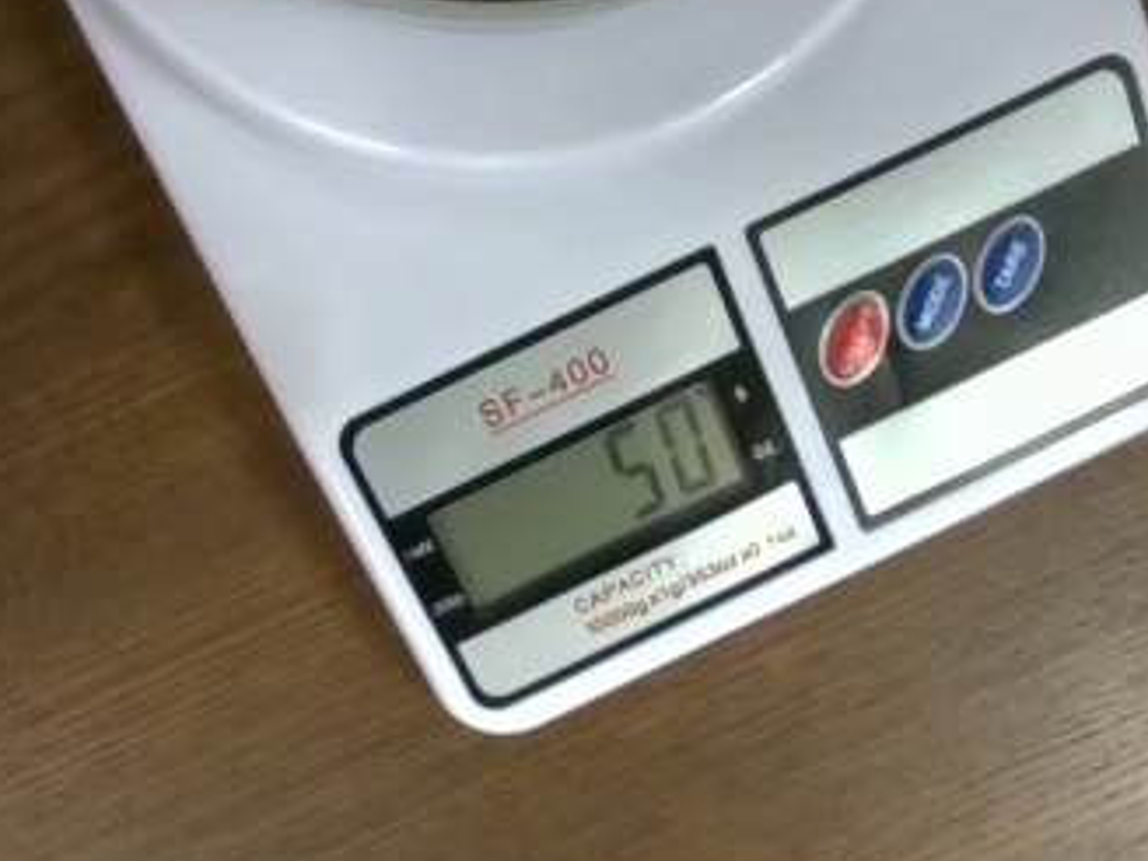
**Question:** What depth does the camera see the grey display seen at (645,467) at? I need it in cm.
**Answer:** ~19.0 centimetres.

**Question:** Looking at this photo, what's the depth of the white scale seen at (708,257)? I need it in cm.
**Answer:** ~18.1 centimetres.

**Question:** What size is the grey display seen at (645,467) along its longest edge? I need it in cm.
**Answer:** ~5.1 centimetres.

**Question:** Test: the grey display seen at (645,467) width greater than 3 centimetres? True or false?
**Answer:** False.

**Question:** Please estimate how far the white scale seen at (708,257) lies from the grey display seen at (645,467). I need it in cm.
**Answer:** ~3.5 centimetres.

